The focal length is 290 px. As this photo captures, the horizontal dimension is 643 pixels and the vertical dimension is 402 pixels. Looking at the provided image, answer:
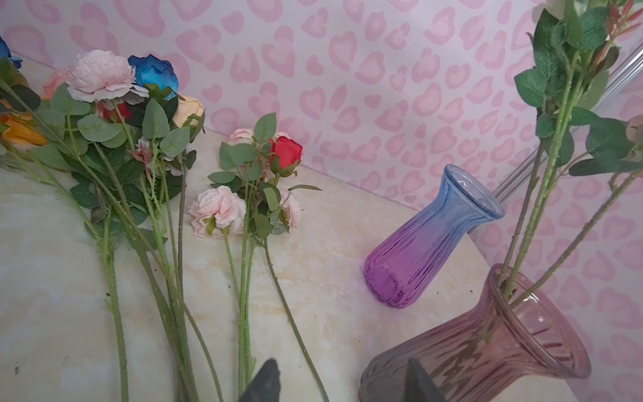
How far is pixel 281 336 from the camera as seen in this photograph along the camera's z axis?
34.2cm

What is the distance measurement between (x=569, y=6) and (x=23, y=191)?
538 mm

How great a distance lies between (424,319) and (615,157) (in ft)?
1.132

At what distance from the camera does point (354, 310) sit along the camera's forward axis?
426 millimetres

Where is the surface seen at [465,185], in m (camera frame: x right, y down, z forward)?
(0.210, -0.021, 0.403)

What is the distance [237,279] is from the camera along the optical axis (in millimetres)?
370

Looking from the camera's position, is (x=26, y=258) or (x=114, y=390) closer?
(x=114, y=390)

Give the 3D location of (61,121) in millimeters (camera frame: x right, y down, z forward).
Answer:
(-271, -77, 322)

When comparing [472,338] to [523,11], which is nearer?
[472,338]

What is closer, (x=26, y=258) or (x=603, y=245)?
(x=26, y=258)

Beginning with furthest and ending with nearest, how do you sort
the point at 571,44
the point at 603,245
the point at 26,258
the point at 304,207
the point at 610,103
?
the point at 610,103 → the point at 603,245 → the point at 304,207 → the point at 26,258 → the point at 571,44

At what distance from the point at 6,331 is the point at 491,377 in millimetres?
395

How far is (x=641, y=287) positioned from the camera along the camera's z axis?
555mm

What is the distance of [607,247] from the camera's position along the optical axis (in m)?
0.620

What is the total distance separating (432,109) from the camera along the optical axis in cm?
66.6

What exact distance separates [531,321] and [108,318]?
1.312 feet

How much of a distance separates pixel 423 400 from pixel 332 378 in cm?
30.3

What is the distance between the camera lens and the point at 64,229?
1.030 ft

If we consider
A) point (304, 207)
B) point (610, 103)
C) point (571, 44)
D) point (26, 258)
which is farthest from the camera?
point (610, 103)

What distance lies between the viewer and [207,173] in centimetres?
48.4

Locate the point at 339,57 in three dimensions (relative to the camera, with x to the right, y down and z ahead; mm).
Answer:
(36, -262, 567)

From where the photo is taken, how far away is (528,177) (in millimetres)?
801

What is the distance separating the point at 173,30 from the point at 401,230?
19.23 inches
